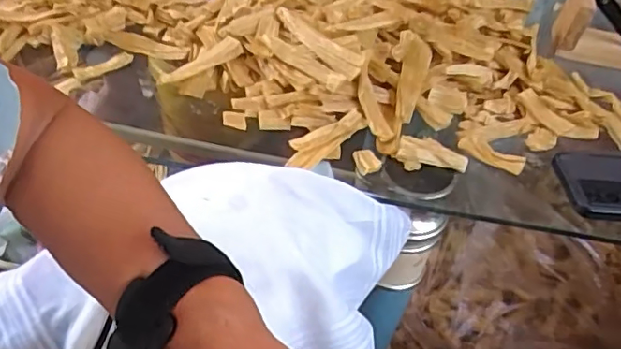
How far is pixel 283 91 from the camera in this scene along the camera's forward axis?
0.554 meters

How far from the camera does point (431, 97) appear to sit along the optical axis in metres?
0.588

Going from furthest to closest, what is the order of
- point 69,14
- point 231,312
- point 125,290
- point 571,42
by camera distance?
point 571,42 > point 69,14 > point 125,290 > point 231,312

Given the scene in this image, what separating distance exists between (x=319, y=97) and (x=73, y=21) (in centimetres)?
28.2

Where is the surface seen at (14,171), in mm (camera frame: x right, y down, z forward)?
(-168, -2, 299)

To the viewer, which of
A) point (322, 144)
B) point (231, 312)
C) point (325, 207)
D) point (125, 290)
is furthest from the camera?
point (322, 144)

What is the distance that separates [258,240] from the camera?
0.406 metres

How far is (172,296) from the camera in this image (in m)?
0.235

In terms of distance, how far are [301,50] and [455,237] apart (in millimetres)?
402

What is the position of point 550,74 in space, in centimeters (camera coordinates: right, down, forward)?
(25.3, -10.6, 61.5)

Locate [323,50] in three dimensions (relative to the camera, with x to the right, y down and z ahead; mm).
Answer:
(11, -126, 569)

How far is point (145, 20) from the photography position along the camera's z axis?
63.0cm

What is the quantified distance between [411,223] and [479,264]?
0.263 meters

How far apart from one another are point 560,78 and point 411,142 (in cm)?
20.8

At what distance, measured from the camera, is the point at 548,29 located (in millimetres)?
727

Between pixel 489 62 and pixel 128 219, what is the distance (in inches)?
18.03

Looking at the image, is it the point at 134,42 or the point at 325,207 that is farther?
the point at 134,42

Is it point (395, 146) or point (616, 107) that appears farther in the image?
point (616, 107)

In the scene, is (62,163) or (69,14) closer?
(62,163)

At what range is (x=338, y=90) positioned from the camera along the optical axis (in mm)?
552

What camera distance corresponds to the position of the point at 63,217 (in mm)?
284

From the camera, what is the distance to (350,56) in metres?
0.555

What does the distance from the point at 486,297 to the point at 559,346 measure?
0.332 feet
